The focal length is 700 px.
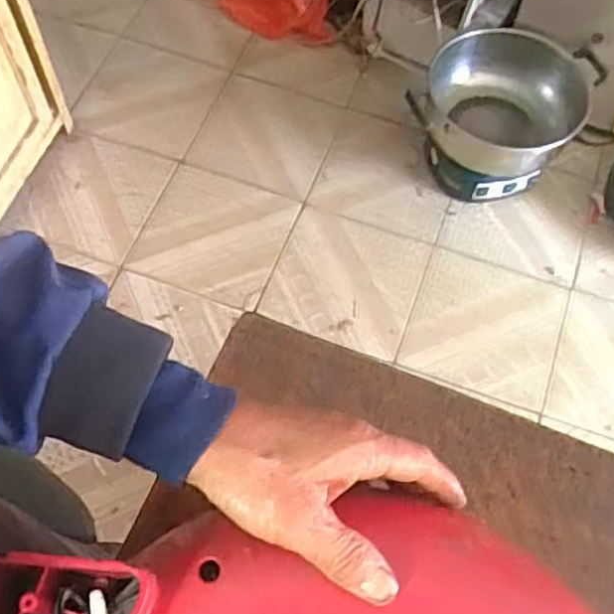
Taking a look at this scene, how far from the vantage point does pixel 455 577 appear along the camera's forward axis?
34.6 cm

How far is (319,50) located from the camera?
185.6 cm

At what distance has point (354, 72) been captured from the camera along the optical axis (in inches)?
72.07

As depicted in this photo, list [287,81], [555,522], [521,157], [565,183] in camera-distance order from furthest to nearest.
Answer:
[287,81]
[565,183]
[521,157]
[555,522]

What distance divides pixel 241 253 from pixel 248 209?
4.83 inches

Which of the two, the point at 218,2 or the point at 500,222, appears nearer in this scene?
the point at 500,222

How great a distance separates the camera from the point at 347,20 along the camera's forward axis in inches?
69.97

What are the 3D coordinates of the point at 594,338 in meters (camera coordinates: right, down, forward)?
(0.611, 0.068, 1.492)

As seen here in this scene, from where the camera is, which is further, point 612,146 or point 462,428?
point 612,146

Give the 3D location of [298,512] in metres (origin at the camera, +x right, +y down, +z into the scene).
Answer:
(-0.004, 0.094, 0.314)

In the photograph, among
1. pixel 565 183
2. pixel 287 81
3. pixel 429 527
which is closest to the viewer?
pixel 429 527

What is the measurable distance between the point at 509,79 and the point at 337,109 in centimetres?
41.5

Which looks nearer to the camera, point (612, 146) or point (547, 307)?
point (547, 307)

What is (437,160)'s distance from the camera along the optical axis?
153.3cm

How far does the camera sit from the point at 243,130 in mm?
1672

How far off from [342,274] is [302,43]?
2.327 feet

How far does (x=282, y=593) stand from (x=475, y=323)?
1.18 m

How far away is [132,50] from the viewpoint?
1.83 meters

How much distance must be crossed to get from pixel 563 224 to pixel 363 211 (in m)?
0.44

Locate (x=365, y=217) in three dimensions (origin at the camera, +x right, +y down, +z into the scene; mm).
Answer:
(129, -199, 1570)

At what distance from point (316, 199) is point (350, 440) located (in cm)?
129.2

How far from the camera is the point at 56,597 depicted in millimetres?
339

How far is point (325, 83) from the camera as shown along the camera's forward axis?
180.5cm
